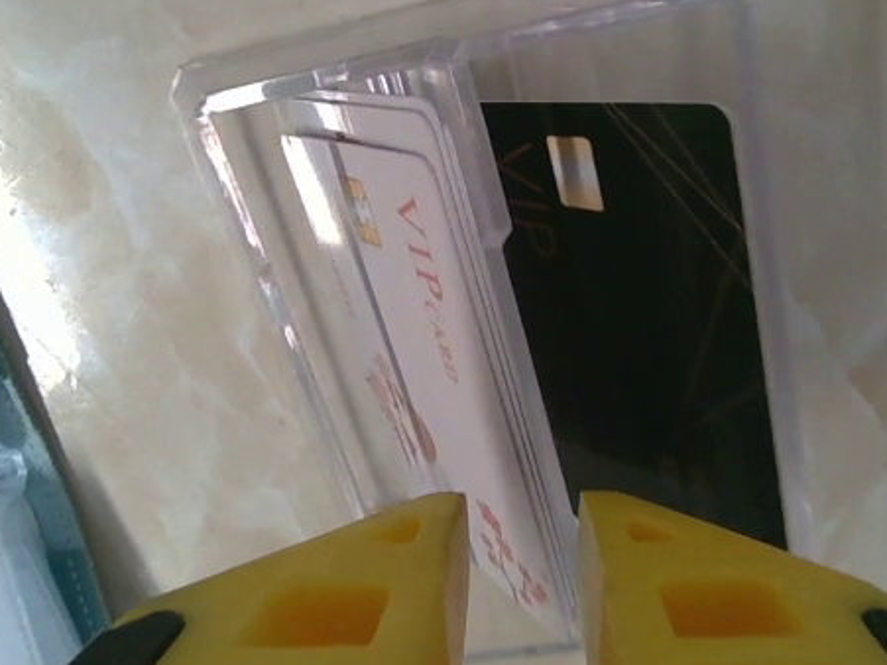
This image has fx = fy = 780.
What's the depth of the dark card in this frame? 10.8 cm
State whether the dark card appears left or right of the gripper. right
